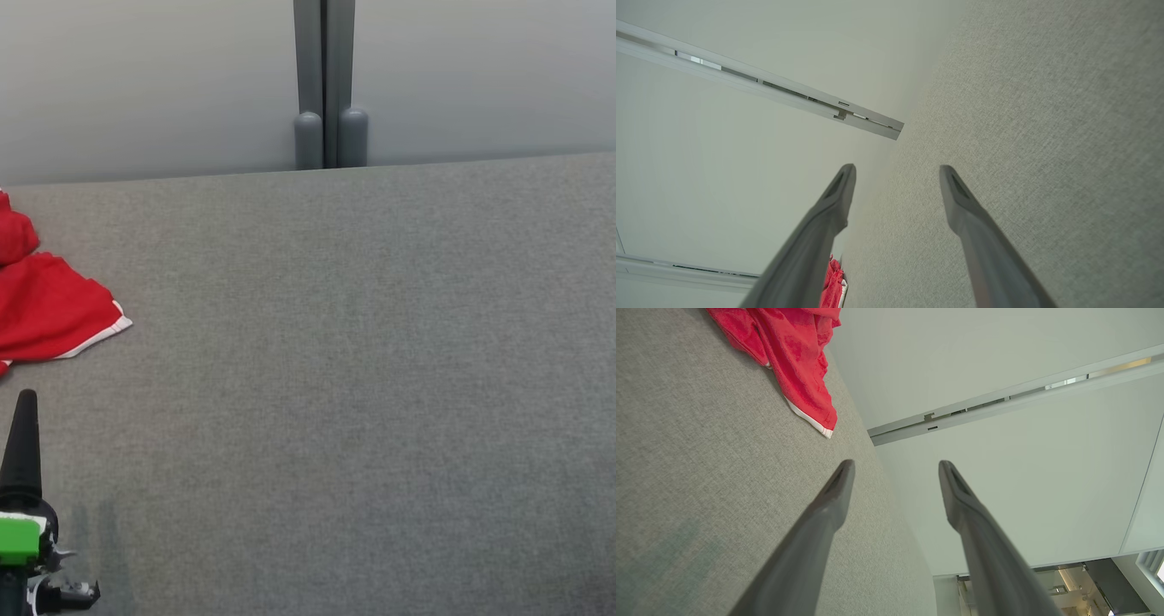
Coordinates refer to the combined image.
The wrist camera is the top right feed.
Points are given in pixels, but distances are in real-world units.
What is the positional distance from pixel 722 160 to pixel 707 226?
372mm

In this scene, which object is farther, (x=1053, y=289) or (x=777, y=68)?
(x=777, y=68)

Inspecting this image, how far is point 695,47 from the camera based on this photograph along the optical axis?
0.570 m

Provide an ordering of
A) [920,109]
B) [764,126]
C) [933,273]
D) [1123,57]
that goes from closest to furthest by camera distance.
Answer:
[1123,57] < [933,273] < [920,109] < [764,126]

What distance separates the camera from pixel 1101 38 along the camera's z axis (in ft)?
0.429

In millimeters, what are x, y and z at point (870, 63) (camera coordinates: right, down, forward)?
(-61, -278, 660)

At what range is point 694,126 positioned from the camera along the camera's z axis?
67.4 cm

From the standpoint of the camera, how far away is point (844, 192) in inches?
3.54

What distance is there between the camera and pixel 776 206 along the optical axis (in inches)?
34.48

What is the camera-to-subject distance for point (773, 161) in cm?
77.5

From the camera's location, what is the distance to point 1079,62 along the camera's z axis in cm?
14.0

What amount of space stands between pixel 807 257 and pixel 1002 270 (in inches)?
2.30

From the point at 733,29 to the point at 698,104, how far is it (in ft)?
0.860

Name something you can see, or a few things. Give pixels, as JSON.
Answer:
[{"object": "garment", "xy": [834, 286]}]

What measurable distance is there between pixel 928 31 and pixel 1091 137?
621mm

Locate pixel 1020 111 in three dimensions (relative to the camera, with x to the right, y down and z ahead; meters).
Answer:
(0.109, -0.035, 0.175)

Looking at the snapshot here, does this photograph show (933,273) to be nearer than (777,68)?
Yes

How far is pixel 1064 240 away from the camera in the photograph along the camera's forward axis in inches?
4.85
